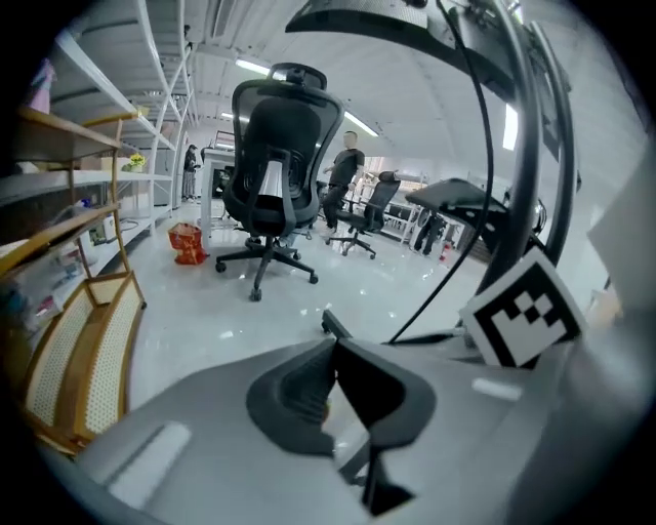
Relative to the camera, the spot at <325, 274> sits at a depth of 46.7 inches.
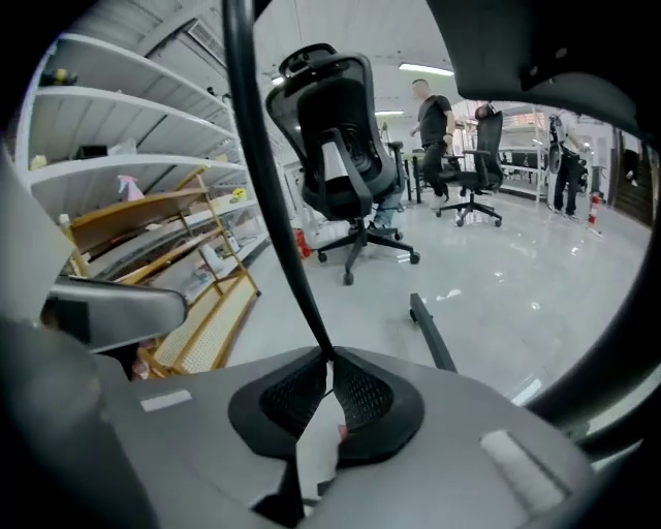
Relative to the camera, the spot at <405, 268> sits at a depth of 31.2 inches.
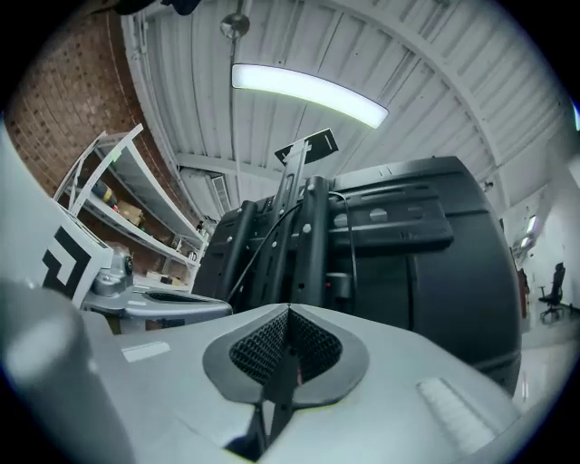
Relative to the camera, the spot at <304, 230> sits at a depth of 8.5 inches.
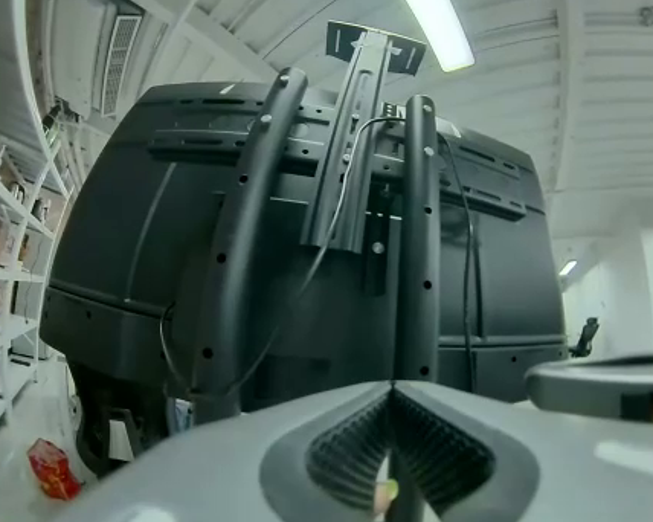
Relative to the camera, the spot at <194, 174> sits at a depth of 14.9 inches.
